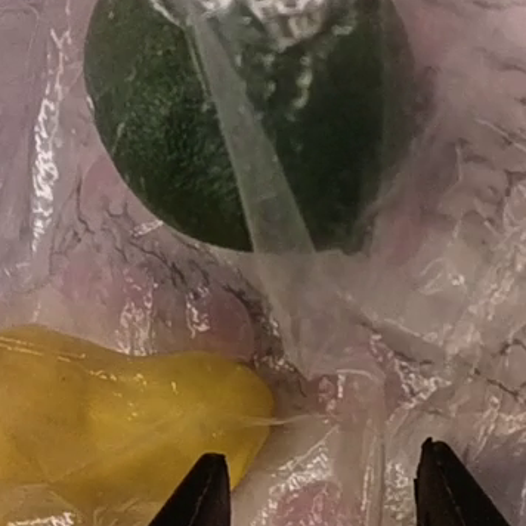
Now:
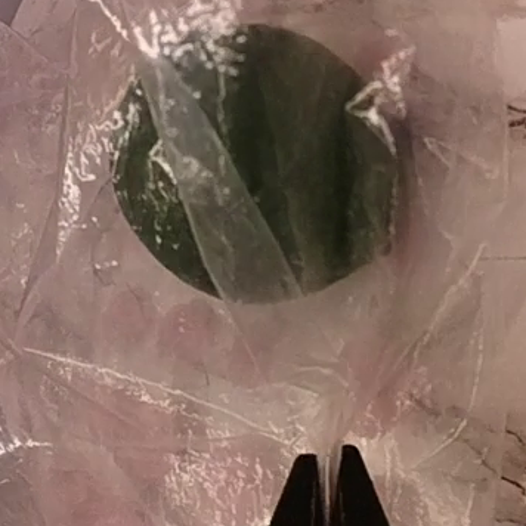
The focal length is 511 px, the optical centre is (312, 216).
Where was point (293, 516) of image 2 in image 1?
on the gripper
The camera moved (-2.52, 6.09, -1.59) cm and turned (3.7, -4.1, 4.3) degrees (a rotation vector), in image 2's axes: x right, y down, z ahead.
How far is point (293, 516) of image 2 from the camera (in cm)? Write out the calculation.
Same point in image 1: it moves with the camera, so can't triangulate
Depth ≈ 7.0 cm
